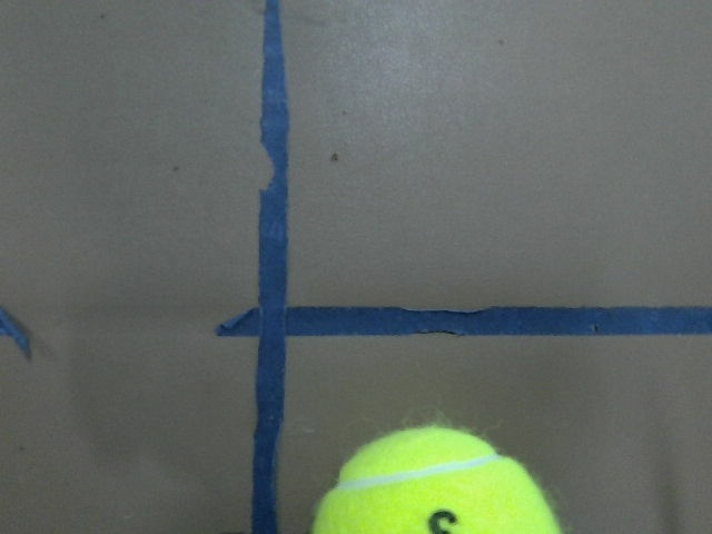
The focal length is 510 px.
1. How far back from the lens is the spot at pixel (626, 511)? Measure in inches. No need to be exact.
8 inches.
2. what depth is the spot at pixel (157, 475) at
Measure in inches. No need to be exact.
7 inches.
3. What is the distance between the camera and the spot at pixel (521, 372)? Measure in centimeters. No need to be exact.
20 centimeters.
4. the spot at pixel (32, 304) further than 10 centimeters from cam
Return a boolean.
True
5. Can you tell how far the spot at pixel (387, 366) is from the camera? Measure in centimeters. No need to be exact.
19 centimeters.
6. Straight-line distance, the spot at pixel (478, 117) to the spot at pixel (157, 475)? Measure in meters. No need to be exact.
0.18 meters.
